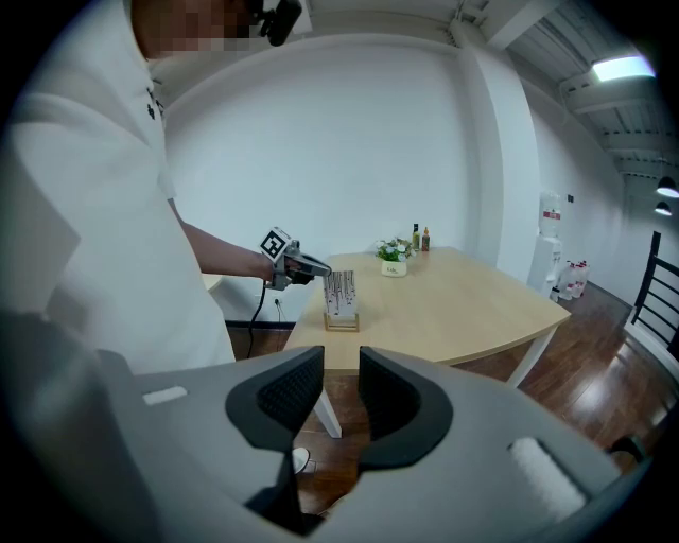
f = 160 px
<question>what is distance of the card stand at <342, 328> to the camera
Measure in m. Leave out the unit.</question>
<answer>0.449</answer>
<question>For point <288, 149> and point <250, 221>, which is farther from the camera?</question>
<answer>point <250, 221></answer>
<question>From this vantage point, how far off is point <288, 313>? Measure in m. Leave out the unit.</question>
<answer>1.500</answer>
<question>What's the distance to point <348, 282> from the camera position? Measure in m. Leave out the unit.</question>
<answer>0.423</answer>
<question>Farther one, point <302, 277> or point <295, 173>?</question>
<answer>point <295, 173></answer>
